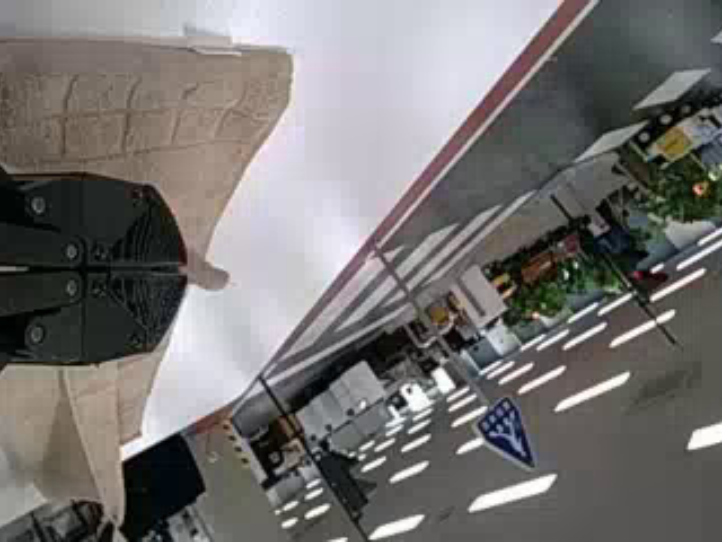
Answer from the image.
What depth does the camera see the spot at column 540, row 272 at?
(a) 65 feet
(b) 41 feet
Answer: b
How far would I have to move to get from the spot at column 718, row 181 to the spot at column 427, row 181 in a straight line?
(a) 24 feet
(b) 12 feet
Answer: a
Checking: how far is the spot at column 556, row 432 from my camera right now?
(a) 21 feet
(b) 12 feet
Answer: a
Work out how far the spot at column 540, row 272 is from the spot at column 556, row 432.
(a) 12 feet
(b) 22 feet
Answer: b
